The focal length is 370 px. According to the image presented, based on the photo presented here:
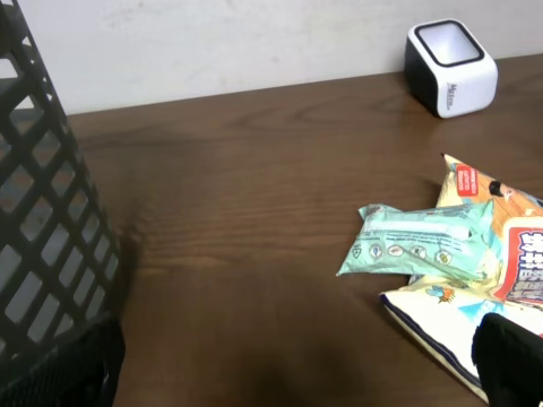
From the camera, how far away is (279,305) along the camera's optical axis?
31.2 centimetres

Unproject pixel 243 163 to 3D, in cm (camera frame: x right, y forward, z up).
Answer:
(-3.4, 46.3, 5.0)

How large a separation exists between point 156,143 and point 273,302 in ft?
1.02

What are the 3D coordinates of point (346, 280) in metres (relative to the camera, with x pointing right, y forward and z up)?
(0.067, 0.320, -0.068)

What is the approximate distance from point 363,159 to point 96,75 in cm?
43.2

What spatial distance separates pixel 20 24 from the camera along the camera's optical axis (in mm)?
201

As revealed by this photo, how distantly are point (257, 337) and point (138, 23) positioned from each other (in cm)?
46.9

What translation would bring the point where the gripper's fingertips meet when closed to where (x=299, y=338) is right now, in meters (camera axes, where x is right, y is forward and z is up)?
(0.017, 0.193, -0.073)

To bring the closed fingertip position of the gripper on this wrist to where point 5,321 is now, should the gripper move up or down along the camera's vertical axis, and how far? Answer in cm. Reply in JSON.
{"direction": "down", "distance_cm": 2.4}

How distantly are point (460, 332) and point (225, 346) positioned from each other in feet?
0.57

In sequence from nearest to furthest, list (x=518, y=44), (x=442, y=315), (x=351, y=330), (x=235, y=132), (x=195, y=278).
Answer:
(x=442, y=315) → (x=351, y=330) → (x=195, y=278) → (x=235, y=132) → (x=518, y=44)

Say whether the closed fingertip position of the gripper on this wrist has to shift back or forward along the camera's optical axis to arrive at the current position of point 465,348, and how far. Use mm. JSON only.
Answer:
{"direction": "forward", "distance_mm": 123}

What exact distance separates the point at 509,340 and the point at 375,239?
0.23 meters

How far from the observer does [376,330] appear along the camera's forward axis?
28.3 centimetres

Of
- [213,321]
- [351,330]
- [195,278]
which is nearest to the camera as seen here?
[351,330]

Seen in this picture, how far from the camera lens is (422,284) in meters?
0.26

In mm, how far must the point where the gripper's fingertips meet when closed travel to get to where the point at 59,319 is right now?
194

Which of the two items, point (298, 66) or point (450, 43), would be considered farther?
point (298, 66)

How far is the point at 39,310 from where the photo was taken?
8.37 inches

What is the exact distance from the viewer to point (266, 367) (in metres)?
0.28

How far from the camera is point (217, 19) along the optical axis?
53.2 centimetres

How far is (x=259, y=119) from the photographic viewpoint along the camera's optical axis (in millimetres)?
533

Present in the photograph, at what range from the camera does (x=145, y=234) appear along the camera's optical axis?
395 millimetres

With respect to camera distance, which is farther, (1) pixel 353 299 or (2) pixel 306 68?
(2) pixel 306 68

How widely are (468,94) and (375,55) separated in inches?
6.95

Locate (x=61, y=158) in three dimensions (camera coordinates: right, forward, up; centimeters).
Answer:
(-12.8, 23.2, 2.7)
